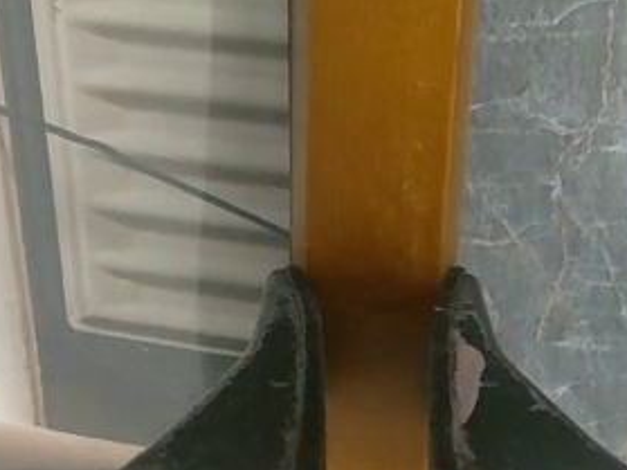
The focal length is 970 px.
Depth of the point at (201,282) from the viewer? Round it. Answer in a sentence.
The z-distance from the camera to the point at (201,282) is 22 centimetres.
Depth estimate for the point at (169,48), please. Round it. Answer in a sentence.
The point at (169,48) lies at roughly 19 centimetres from the camera.
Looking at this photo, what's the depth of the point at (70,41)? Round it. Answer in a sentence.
Relative to the camera, the point at (70,41) sits at a depth of 20 centimetres.
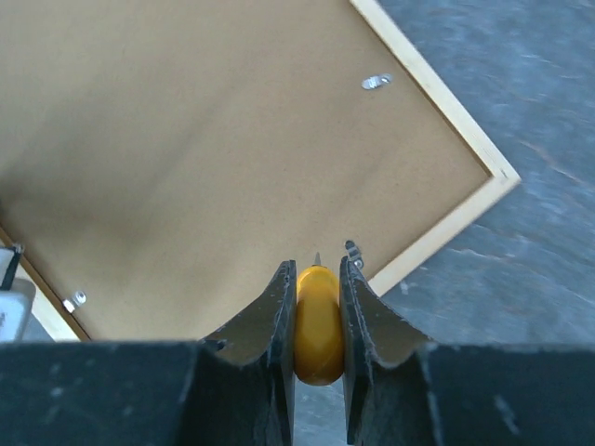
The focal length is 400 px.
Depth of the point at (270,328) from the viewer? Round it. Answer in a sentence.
The z-distance from the camera to the point at (270,328) is 8 centimetres.
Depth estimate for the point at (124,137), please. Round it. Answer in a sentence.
The point at (124,137) lies at roughly 31 centimetres from the camera.
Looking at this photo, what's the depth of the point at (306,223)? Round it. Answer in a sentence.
Relative to the camera, the point at (306,223) sits at a depth of 30 centimetres.
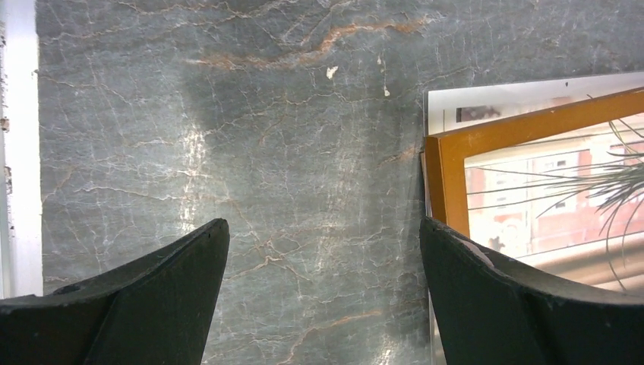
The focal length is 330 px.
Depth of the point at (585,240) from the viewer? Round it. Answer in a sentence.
The z-distance from the camera to the point at (585,240) is 37 centimetres.
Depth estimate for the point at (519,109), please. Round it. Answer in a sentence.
The point at (519,109) lies at roughly 29 centimetres from the camera.
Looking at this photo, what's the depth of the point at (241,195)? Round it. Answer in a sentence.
Relative to the camera, the point at (241,195) sits at a depth of 26 centimetres.
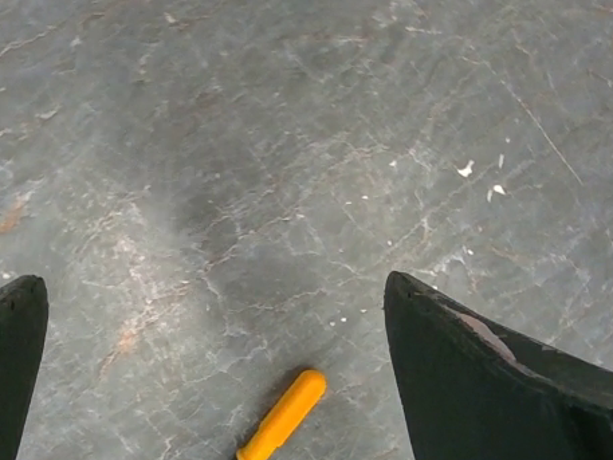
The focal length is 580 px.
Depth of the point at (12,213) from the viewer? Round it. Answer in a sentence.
The z-distance from the camera to the point at (12,213) is 31 centimetres.
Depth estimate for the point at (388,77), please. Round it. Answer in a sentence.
The point at (388,77) lies at roughly 35 centimetres from the camera.
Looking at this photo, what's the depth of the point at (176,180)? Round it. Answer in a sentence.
Relative to the camera, the point at (176,180) sits at a depth of 33 centimetres.
